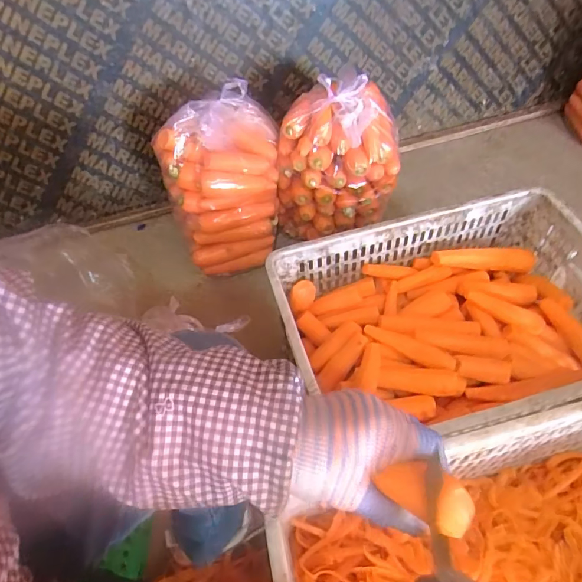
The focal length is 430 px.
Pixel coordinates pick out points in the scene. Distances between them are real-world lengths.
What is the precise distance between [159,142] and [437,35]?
675 millimetres

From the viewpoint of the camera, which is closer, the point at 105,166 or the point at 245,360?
the point at 245,360

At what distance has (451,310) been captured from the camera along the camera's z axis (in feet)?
2.272

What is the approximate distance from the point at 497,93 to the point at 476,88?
66mm

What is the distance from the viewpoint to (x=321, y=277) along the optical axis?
28.83 inches

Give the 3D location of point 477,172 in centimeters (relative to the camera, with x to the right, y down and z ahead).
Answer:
(49.7, -31.7, 113.7)

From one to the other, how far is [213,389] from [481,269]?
622 mm

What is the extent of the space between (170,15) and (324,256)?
597 millimetres

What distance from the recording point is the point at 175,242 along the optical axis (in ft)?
3.423

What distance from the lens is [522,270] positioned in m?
0.750

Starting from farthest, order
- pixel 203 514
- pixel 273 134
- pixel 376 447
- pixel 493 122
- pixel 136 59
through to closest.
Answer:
pixel 493 122
pixel 136 59
pixel 273 134
pixel 203 514
pixel 376 447

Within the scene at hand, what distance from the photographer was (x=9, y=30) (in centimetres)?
82.1

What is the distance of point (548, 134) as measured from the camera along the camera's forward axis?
1119 mm

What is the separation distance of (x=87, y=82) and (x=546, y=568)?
1.136 metres

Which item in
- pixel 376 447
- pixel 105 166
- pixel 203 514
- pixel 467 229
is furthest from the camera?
pixel 105 166

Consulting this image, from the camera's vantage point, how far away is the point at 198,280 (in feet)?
3.153

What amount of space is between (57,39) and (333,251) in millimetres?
705

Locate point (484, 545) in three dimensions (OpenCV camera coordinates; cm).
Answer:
(25.4, 33.3, 56.0)

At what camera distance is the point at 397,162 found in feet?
2.560

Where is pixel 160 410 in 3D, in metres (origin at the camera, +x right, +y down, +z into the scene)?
(-0.078, 0.071, 0.255)

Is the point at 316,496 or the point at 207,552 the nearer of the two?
the point at 316,496

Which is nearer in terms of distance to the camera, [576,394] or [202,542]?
[576,394]

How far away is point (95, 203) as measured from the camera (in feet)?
3.450
